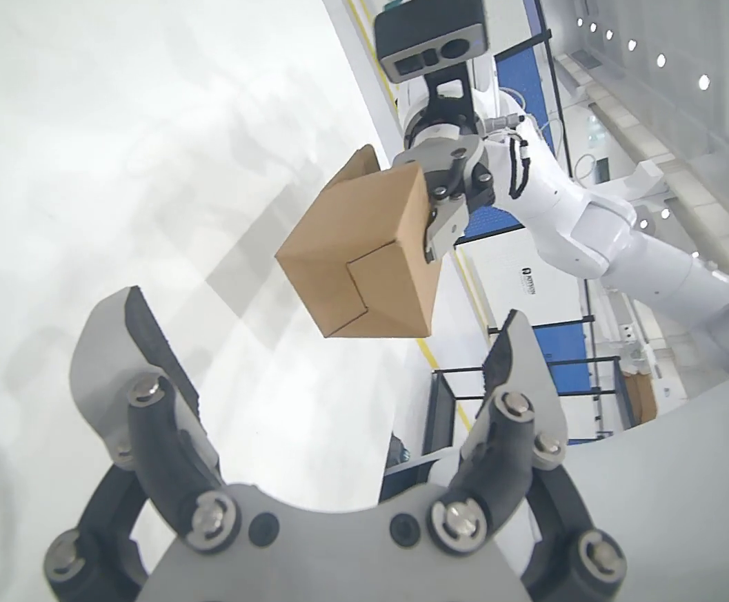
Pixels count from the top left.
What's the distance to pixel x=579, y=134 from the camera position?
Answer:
Maybe 204 in.
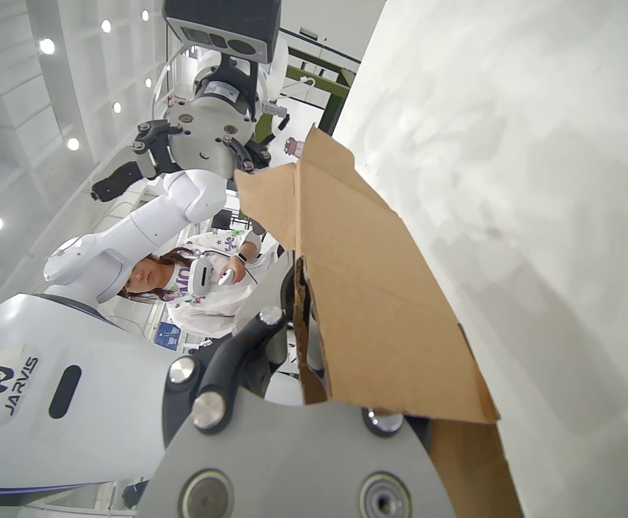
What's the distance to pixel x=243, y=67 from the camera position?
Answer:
Maybe 8 in.
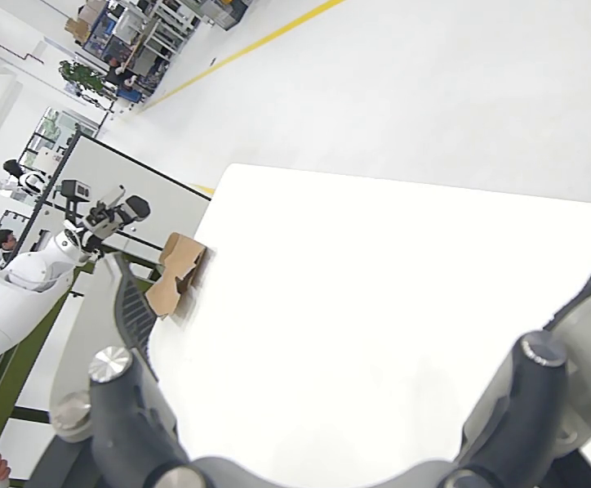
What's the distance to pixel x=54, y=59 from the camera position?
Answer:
Maybe 223 in.
